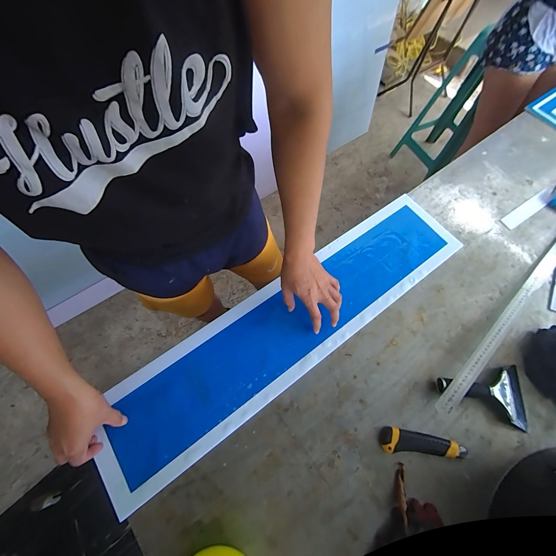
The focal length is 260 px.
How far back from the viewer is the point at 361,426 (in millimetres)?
501

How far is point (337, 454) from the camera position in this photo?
18.94 inches

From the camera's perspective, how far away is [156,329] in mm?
1279

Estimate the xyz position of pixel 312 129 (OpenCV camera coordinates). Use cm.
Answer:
(4.4, -18.8, 33.3)

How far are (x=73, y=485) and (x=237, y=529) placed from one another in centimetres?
41.8

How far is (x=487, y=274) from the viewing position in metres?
0.637

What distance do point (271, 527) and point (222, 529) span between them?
0.080 meters

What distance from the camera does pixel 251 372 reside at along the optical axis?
0.526 m

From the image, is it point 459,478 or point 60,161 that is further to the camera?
point 459,478

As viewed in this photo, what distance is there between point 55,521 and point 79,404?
0.410m

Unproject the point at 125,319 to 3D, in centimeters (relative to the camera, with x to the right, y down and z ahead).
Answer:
(-74.5, 20.0, 128.4)

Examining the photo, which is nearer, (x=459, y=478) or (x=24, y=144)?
(x=24, y=144)

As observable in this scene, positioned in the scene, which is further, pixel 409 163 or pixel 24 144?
pixel 409 163

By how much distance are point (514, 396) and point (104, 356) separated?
1.458m

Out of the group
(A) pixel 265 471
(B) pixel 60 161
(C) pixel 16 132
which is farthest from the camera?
(A) pixel 265 471

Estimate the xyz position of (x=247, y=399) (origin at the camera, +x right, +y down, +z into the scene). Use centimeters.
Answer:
(-5.8, 23.3, 50.5)

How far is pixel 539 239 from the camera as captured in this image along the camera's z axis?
67.7cm

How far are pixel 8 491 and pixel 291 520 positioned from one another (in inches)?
48.45

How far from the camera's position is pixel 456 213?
2.326 feet

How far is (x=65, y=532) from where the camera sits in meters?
0.552

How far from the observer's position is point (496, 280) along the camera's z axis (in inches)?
24.86

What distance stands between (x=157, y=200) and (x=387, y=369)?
20.41 inches

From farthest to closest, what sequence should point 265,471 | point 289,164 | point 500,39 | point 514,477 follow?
point 500,39, point 514,477, point 265,471, point 289,164
